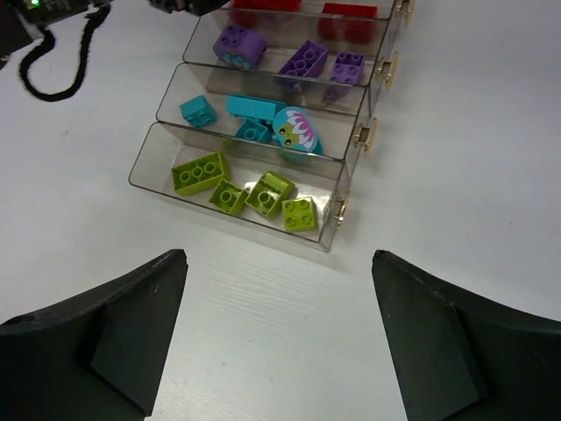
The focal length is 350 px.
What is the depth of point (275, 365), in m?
0.342
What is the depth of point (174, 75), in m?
0.399
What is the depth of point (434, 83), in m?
0.376
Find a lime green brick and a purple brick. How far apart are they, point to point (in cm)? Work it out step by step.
Lime green brick: at (195, 175), depth: about 40.1 cm
Purple brick: at (240, 47), depth: about 40.9 cm
Gap in the image plane: about 16.2 cm
Depth gap = 40.9 - 40.1 = 0.8 cm
Distance = sqrt(gap in the image plane^2 + depth gap^2) = sqrt(16.2^2 + 0.8^2) = 16.2 cm
